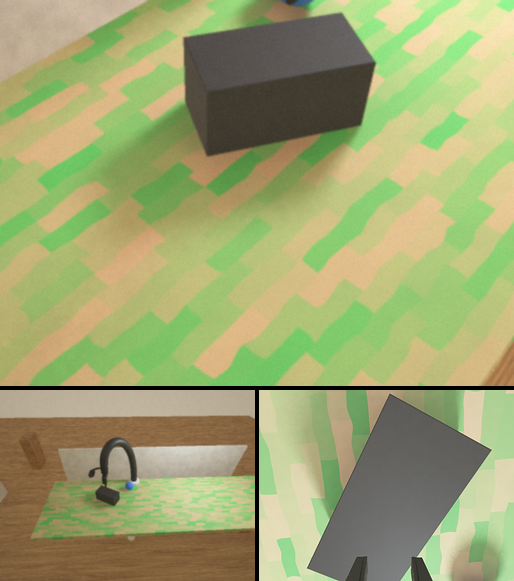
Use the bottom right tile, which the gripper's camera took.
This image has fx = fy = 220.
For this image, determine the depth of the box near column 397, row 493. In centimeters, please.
16.1 cm
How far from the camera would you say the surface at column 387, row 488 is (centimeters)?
15.9 cm
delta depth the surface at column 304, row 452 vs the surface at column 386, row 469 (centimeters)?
7.9 cm
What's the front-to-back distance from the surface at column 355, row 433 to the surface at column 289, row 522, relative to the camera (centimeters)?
4.1 cm
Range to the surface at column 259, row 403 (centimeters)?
21.5 cm
